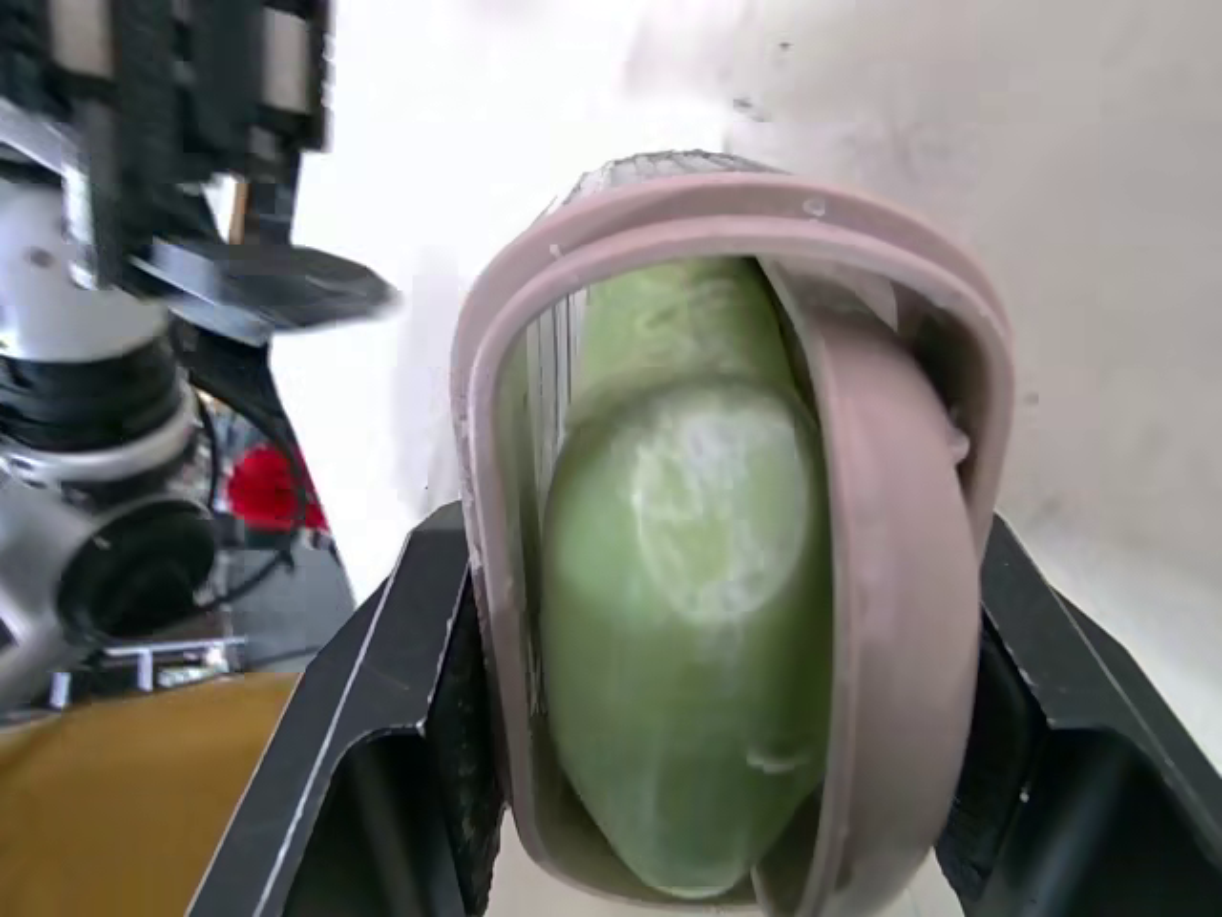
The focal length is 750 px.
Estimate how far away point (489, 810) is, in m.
0.068
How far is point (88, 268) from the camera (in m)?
0.145
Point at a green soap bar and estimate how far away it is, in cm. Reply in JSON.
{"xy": [684, 625], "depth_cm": 5.4}
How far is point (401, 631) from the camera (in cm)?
6.5
